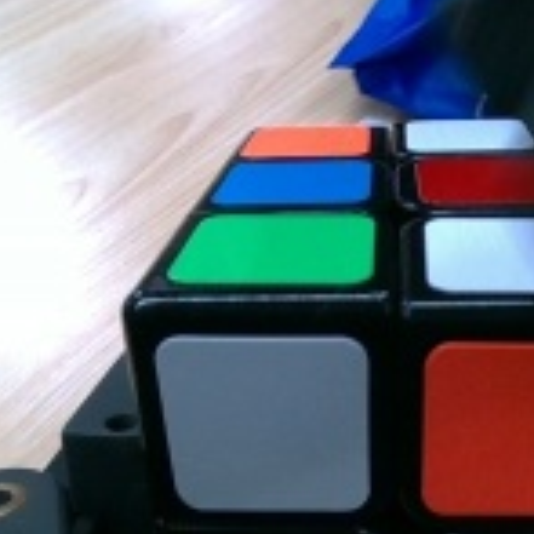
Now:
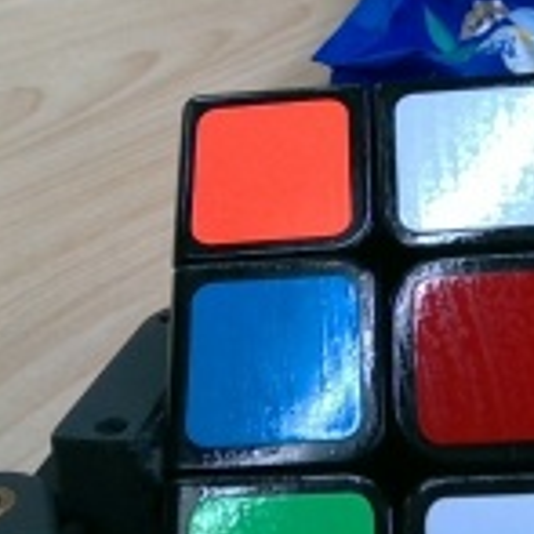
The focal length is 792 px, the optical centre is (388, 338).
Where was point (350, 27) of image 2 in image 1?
[372, 22]
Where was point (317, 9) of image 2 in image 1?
[349, 20]
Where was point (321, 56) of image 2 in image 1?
[344, 57]
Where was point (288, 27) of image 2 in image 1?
[321, 46]
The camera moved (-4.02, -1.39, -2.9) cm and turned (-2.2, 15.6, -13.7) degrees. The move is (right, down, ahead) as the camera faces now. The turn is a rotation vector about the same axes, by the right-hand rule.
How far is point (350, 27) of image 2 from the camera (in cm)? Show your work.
Same point in image 1: (372, 22)
Lens distortion: small
With the camera's turn undone = (372, 22) rotated by (2.2, -15.6, 13.7) degrees = (234, -45)
Shift in x = 234 - 350 = -116 px
Pixels from centre = 234 - 388 = -154 px
Depth = (focal length * move right - pixels from centre * move ahead) / shift = (792 * (-4.02) - (-154) * (-2.9)) / (-116) = (-3183.84 - 446.6) / (-116) = -3630.44 / (-116) = 31.3 cm
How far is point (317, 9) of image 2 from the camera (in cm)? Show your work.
Same point in image 1: (349, 20)
Lens distortion: small
With the camera's turn undone = (349, 20) rotated by (2.2, -15.6, 13.7) degrees = (211, -56)
Shift in x = 211 - 317 = -106 px
Pixels from centre = 211 - 388 = -177 px
Depth = (focal length * move right - pixels from centre * move ahead) / shift = (792 * (-4.02) - (-177) * (-2.9)) / (-106) = (-3183.84 - 513.3) / (-106) = -3697.14 / (-106) = 34.9 cm
